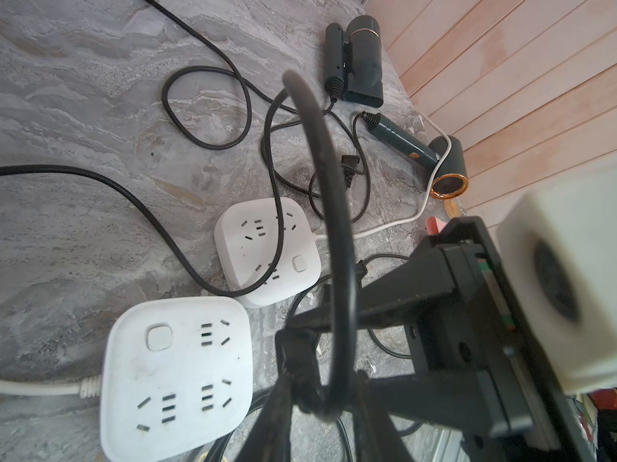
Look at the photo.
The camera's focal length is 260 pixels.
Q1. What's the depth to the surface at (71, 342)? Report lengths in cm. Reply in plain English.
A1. The range from the camera to the surface at (71, 342) is 18.5 cm.

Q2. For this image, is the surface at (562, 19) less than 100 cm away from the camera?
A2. Yes.

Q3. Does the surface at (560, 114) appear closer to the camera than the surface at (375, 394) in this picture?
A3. No.

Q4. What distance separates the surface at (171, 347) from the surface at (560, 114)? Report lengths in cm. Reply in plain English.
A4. The surface at (171, 347) and the surface at (560, 114) sit about 75.1 cm from each other.

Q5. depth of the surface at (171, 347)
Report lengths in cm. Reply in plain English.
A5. The surface at (171, 347) is at a depth of 18.9 cm.

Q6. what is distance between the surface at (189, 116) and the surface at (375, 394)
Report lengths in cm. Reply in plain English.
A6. Straight-line distance, the surface at (189, 116) to the surface at (375, 394): 29.9 cm.

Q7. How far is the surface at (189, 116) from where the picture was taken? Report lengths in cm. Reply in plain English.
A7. By my estimate, the surface at (189, 116) is 28.4 cm from the camera.

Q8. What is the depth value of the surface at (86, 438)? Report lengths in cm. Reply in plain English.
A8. The surface at (86, 438) is at a depth of 17.4 cm.

